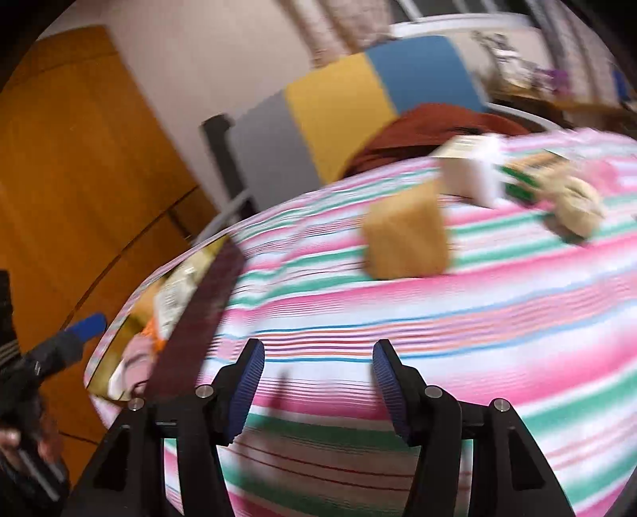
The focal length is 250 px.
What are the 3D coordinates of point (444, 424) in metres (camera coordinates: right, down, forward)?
(0.039, 0.044, 0.058)

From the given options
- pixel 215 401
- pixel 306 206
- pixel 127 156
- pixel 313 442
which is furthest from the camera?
pixel 127 156

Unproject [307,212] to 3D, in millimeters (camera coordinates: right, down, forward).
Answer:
(-16, -110, 398)

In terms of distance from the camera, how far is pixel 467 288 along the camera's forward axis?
15.3 cm

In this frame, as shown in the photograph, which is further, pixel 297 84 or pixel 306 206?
pixel 297 84

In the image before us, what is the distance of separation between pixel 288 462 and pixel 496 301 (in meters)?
0.169

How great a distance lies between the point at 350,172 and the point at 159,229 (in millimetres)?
1127

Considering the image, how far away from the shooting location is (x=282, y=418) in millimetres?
145

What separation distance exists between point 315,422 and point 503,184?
0.300 metres

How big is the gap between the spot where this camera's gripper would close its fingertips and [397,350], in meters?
0.054

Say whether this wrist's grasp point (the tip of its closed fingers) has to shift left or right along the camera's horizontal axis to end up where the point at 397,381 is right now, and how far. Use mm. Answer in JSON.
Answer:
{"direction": "right", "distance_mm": 29}

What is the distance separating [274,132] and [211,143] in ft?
1.455

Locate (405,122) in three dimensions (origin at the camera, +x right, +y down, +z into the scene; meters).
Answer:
(0.184, -0.326, 0.410)

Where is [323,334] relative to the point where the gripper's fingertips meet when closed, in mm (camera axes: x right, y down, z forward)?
(4, 7, 58)

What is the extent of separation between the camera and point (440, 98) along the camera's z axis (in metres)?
0.640

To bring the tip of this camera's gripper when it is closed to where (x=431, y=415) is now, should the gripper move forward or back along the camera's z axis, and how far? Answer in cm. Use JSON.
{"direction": "back", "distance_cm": 6.4}

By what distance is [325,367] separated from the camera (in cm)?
16.3

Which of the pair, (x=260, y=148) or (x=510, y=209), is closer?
(x=510, y=209)

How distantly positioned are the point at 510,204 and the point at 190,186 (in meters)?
1.635

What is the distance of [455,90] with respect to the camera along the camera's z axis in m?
0.599

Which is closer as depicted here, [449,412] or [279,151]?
[449,412]

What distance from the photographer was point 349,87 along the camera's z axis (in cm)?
72.4

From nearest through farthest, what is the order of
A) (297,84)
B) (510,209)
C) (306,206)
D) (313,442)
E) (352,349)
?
(313,442), (352,349), (510,209), (306,206), (297,84)

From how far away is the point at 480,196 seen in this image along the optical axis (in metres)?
0.208

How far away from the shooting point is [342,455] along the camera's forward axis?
0.110 m

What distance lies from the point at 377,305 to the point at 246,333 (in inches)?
5.38

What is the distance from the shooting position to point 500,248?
0.527 feet
